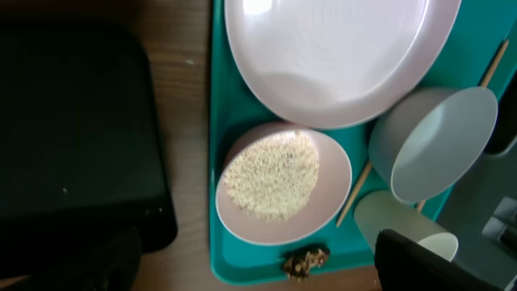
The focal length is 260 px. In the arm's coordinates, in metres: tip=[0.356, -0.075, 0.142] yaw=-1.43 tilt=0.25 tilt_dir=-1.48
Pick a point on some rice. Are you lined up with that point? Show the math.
Rice: at (271, 173)
Where the gripper would land: (217, 113)
Gap right in the image ~ 0.047 m
Gap up in the image ~ -0.061 m
Image right, in the arm's axes = (cos(yaw), sin(yaw)) = (cos(-1.43), sin(-1.43)) = (0.140, -0.990)
Image up, in the arm's axes = (-sin(yaw), cos(yaw)) = (0.990, 0.140)
Move = gap right * image right + gap up * image up = 0.047 * (0.140, -0.990) + (-0.061) * (0.990, 0.140) = (-0.054, -0.055) m
Goal = tip + move = (0.356, -0.075) + (-0.054, -0.055) = (0.302, -0.130) m
Distance to move = sqrt((-0.054)**2 + (-0.055)**2) = 0.077 m
Lined up (within 0.02 m)? 0.077 >= 0.02, so no
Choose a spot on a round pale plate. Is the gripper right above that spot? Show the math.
Round pale plate: at (333, 56)
Where the gripper would land: (217, 113)
Gap right in the image ~ 0.101 m
Gap up in the image ~ 0.042 m
Image right, in the arm's axes = (cos(yaw), sin(yaw)) = (cos(-1.43), sin(-1.43)) = (0.140, -0.990)
Image up, in the arm's axes = (-sin(yaw), cos(yaw)) = (0.990, 0.140)
Move = gap right * image right + gap up * image up = 0.101 * (0.140, -0.990) + 0.042 * (0.990, 0.140) = (0.056, -0.094) m
Goal = tip + move = (0.356, -0.075) + (0.056, -0.094) = (0.412, -0.169) m
Distance to move = sqrt(0.056**2 + (-0.094)**2) = 0.109 m
Lined up (within 0.02 m)? 0.109 >= 0.02, so no
